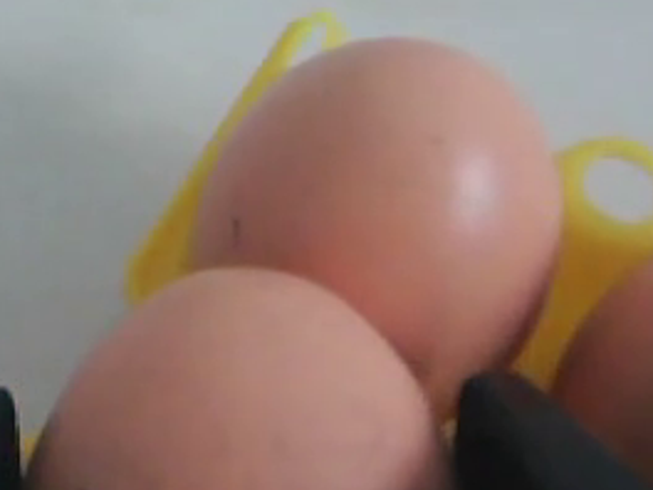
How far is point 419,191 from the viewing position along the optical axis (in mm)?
126

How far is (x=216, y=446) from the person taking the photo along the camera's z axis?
9.6cm

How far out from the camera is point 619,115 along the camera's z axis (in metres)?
0.214

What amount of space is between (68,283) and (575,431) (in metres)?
0.108

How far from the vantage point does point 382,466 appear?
99mm

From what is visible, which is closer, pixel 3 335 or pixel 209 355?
pixel 209 355

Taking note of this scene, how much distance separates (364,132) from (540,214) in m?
0.020

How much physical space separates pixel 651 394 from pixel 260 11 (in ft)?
0.370

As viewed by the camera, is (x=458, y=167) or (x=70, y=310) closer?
(x=458, y=167)

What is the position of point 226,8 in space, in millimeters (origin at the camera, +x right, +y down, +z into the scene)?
(-18, -42, 216)

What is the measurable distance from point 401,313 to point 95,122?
0.315ft

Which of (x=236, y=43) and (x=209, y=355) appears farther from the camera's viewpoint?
(x=236, y=43)

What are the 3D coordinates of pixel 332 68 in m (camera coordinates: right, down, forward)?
(0.001, -0.020, 0.138)

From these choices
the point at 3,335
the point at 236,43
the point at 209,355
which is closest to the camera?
the point at 209,355

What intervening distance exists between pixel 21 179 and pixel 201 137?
3.1 centimetres

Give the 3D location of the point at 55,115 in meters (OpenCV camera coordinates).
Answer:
(-0.046, -0.022, 0.205)

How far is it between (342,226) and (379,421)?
0.030 m

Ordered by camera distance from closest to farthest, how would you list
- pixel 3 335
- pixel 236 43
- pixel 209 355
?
pixel 209 355 → pixel 3 335 → pixel 236 43

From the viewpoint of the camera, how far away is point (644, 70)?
0.218 meters

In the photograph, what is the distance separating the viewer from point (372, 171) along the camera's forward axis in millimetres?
127

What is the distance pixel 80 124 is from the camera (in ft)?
0.672

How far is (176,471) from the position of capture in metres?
0.095

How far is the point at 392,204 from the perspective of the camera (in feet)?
0.412
